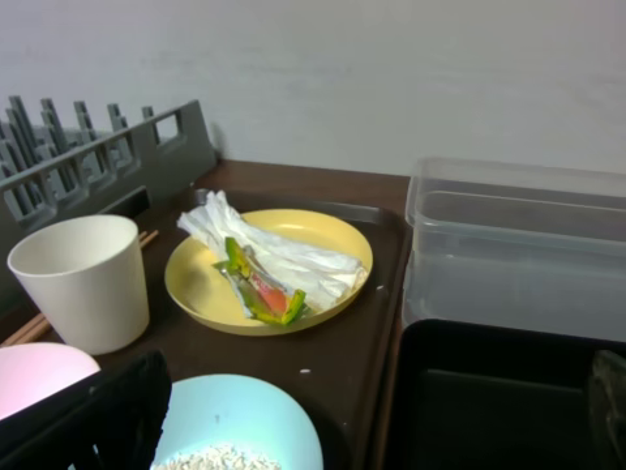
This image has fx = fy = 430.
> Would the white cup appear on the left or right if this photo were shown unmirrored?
Left
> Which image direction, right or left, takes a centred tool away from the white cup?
Right
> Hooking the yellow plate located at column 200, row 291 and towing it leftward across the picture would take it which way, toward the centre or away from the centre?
Away from the centre
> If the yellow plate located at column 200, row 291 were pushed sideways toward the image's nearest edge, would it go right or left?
Left
